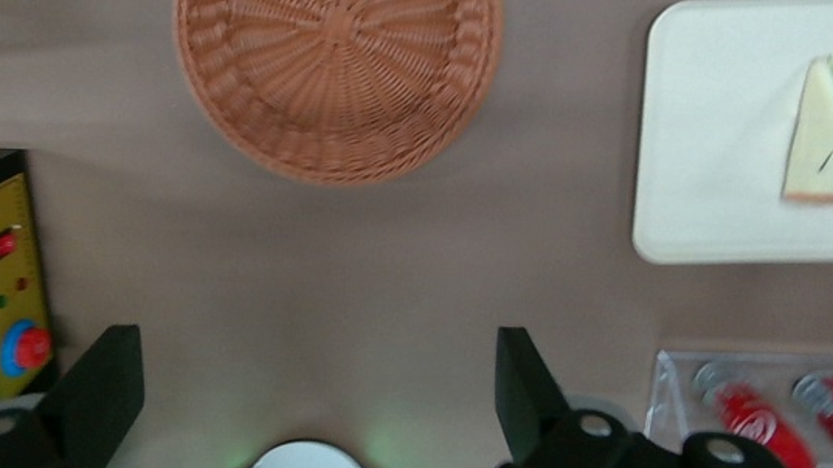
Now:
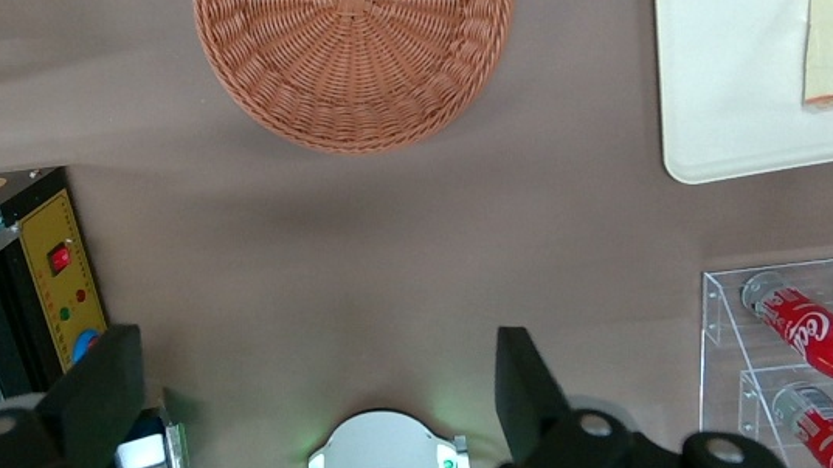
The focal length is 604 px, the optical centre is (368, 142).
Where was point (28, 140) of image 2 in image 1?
out of view
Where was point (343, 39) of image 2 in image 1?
[323, 65]
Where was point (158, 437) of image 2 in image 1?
hidden
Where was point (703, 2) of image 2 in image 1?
[694, 81]
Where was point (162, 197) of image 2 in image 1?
[119, 195]
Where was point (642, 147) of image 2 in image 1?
[613, 218]
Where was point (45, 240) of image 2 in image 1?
out of view
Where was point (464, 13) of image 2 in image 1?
[449, 56]
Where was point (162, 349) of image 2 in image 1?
hidden
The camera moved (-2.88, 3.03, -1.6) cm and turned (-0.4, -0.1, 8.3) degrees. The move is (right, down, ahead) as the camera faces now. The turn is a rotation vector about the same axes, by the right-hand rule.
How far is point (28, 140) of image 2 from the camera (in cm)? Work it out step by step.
Match in image 1: out of view, so can't triangulate
Depth ≈ 65.9 cm
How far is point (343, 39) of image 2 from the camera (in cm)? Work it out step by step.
Match in image 1: (323, 65)
Lens distortion: small
Without the rotation = (323, 65) rotated by (0.4, 0.1, -8.3) degrees = (313, 68)
Disparity in x = 313 - 343 = -30 px
Pixels from centre = 313 - 368 = -55 px
Depth = (focal length × move right - pixels from centre × move ahead) / disparity = (604 × (-2.88) - (-55) × (-1.6)) / (-30) = (-1739.52 - 88) / (-30) = -1827.52 / (-30) = 60.9 cm
